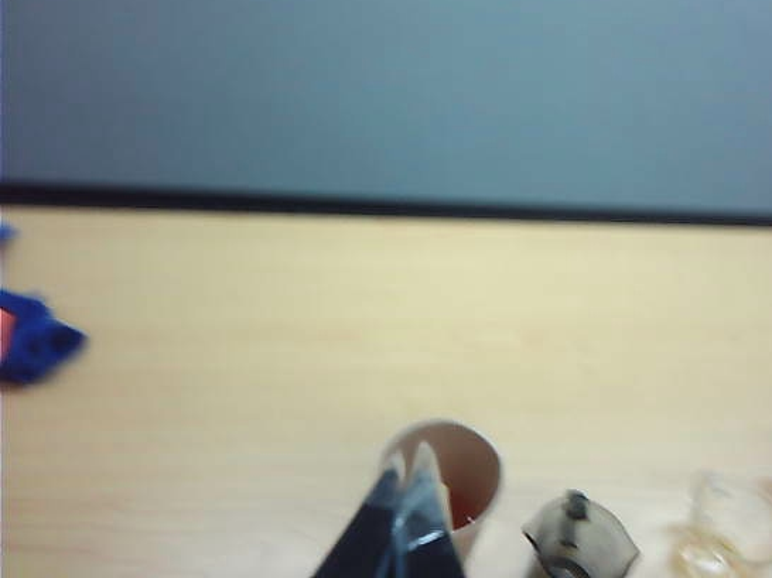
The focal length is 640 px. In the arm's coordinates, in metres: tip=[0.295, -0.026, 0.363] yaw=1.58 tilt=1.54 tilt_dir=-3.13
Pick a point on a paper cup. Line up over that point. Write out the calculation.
Paper cup: at (470, 465)
Where the gripper would land: below the image
Error right in the image ~ 0.027 m
Error up in the image ~ 0.212 m
Image right, in the arm's axes = (cos(yaw), sin(yaw)) = (cos(1.58), sin(1.58)) = (-0.009, 1.000)
Image up, in the arm's axes = (-sin(yaw), cos(yaw)) = (-1.000, -0.009)
Move = error right * image right + error up * image up = 0.027 * (-0.009, 1.000) + 0.212 * (-1.000, -0.009) = (-0.212, 0.025) m
Goal = tip + move = (0.295, -0.026) + (-0.212, 0.025) = (0.083, -0.001) m
Length of the move = sqrt((-0.212)**2 + 0.025**2) = 0.213 m
Lined up to begin with (within 0.02 m)? 0.213 >= 0.02, so no
